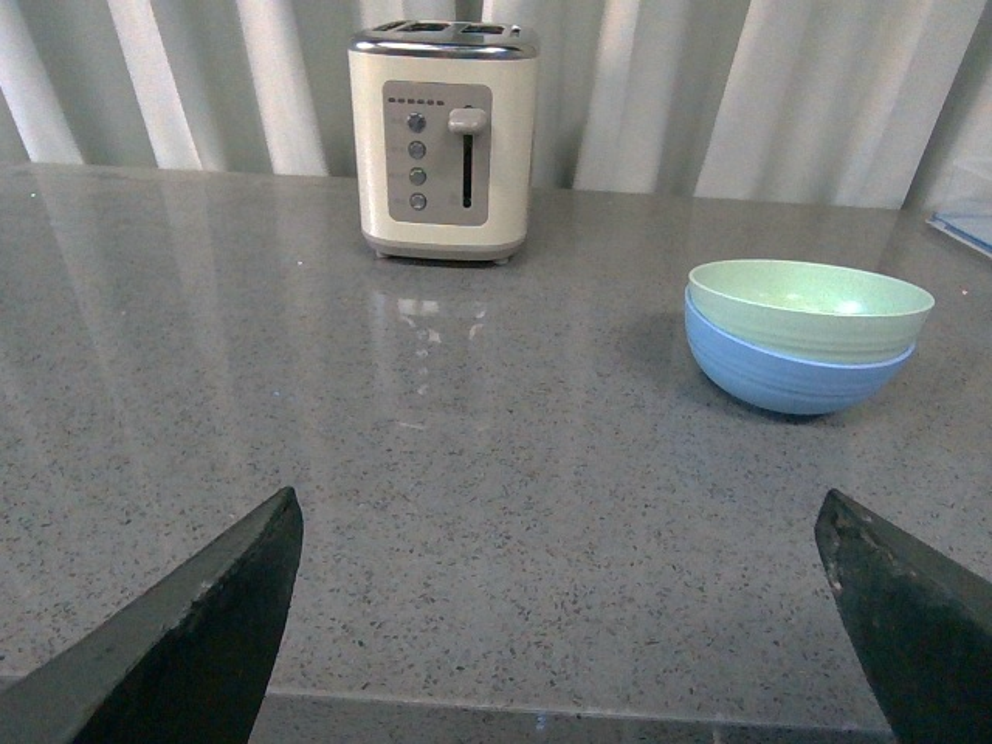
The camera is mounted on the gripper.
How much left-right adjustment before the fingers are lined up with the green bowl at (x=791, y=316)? Right by 14.6 cm.
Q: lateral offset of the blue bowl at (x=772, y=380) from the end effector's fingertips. Right by 14.8 cm.
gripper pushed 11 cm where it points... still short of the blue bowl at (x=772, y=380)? Yes.
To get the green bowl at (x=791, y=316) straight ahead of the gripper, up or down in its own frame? Down.
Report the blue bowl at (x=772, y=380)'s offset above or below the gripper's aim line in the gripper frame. Down by 10.4 cm.
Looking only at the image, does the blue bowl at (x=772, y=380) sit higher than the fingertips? Yes.
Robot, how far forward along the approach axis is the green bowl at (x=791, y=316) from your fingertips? 21.8 cm.
